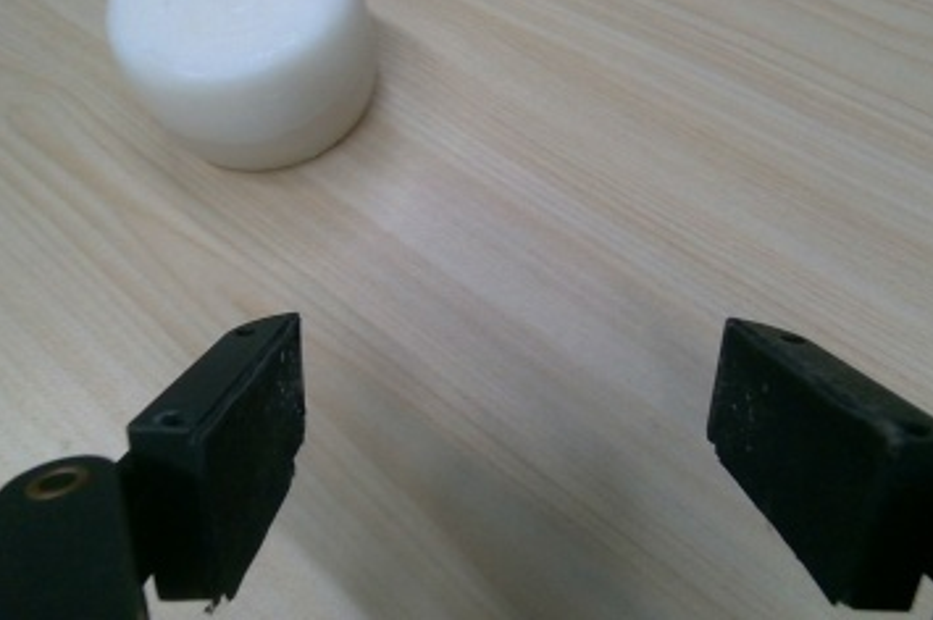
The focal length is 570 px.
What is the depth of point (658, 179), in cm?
15.9
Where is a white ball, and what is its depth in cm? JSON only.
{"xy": [245, 61], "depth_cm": 13.0}
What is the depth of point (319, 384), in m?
0.141
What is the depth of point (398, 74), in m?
0.176
